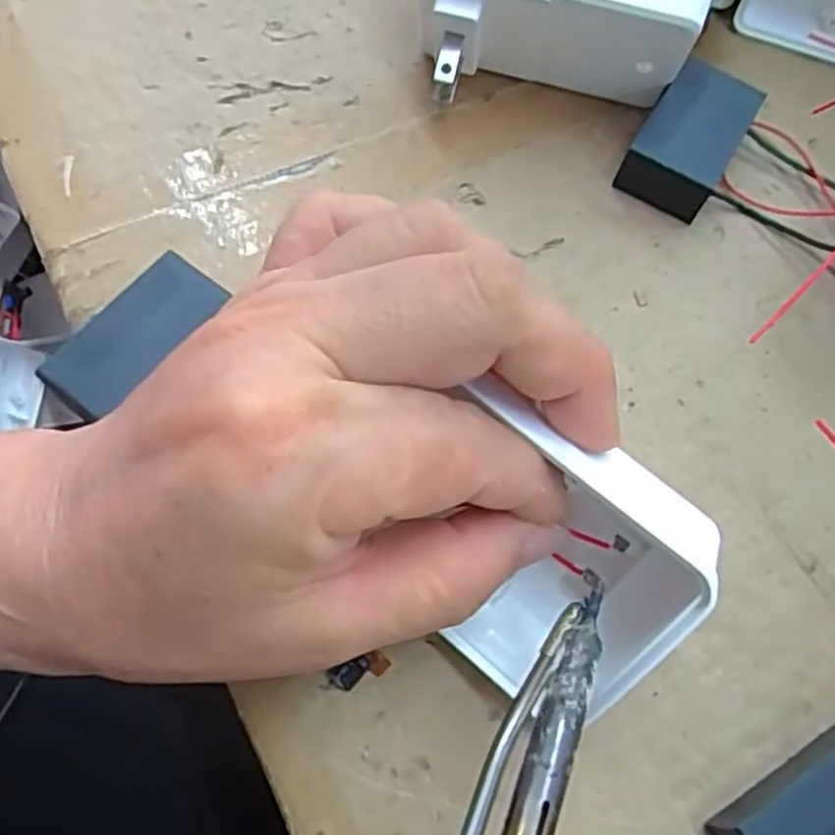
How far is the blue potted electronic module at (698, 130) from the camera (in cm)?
24.5
